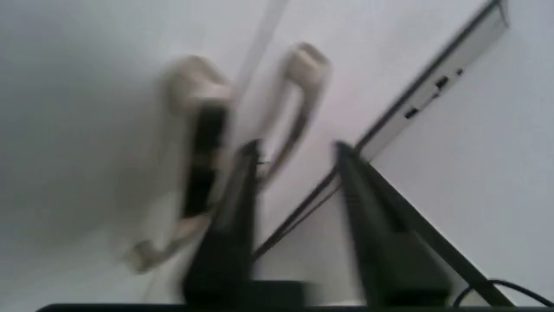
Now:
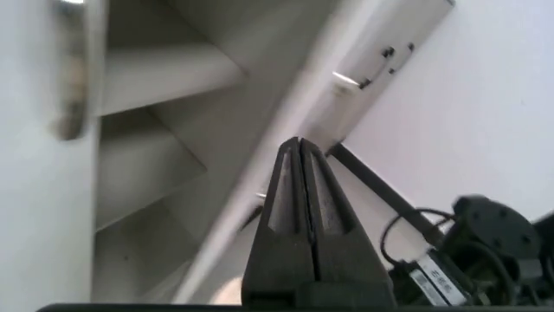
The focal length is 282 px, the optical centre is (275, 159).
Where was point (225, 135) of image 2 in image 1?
hidden
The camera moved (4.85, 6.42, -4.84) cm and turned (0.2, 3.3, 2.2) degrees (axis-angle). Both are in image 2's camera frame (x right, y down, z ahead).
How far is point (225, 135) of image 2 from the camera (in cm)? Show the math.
Same point in image 1: hidden, so can't triangulate
Depth: about 30.3 cm
